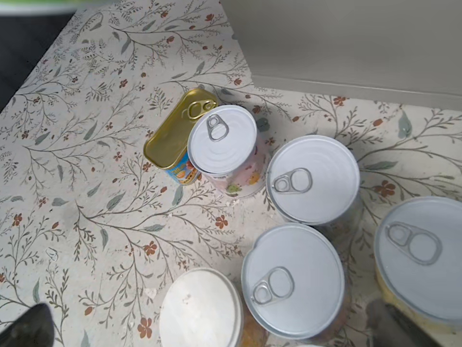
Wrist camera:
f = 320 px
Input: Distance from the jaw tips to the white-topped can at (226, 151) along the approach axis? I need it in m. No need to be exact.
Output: 0.21
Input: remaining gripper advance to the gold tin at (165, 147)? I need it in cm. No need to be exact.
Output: 26
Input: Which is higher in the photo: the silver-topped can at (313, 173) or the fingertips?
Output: The silver-topped can at (313, 173)
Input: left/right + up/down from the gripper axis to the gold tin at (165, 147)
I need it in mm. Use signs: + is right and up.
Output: [-52, -89]
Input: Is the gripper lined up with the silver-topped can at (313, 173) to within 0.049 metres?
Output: Nope
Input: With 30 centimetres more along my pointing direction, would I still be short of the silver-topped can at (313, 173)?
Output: Nope
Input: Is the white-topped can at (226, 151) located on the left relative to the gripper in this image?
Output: Nope
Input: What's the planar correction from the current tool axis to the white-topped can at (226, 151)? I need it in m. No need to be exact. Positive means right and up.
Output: [0.02, -0.07]
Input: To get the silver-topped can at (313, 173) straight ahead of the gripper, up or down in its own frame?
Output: down
